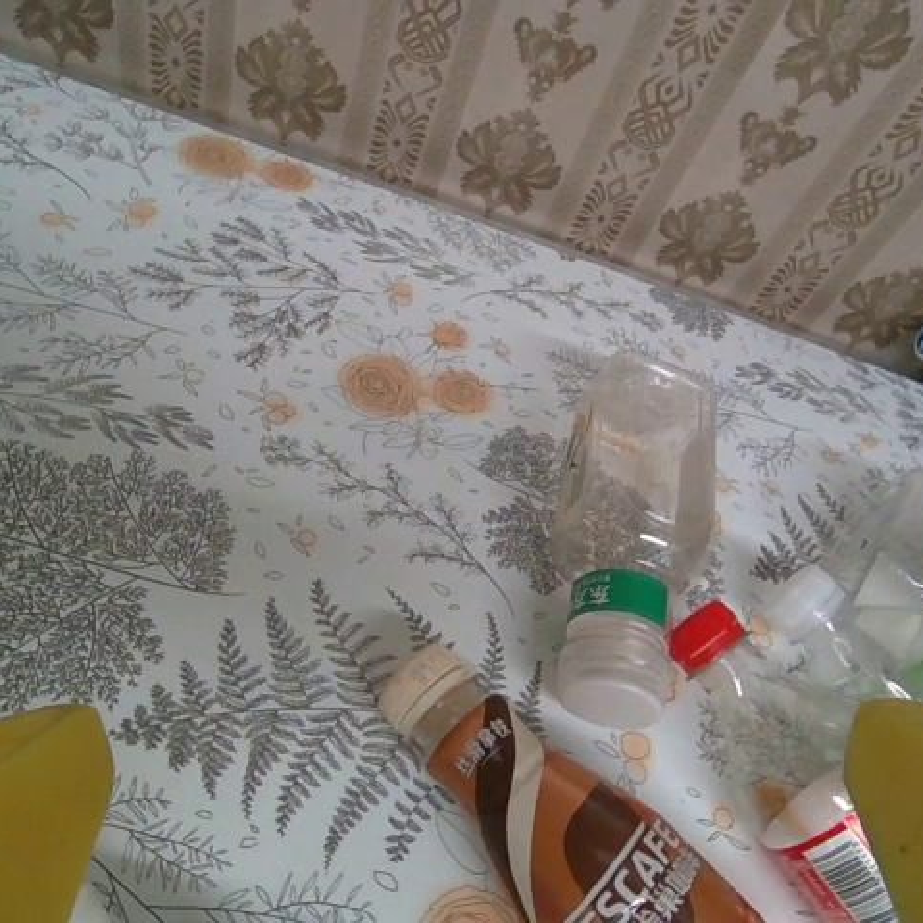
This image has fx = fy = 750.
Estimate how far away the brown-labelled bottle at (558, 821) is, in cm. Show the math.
Physical size ≈ 4.3 cm
Opposite edges: (506, 887), (594, 776)
Size in pixels = √((594 - 506)² + (887 - 776)²) = 142 px
Distance from the camera = focal length · physical size / size in pixels = 750 · 4.3 / 142 = 22.7 cm
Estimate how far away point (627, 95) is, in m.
0.433
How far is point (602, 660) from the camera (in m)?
0.266
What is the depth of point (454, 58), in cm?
43.0
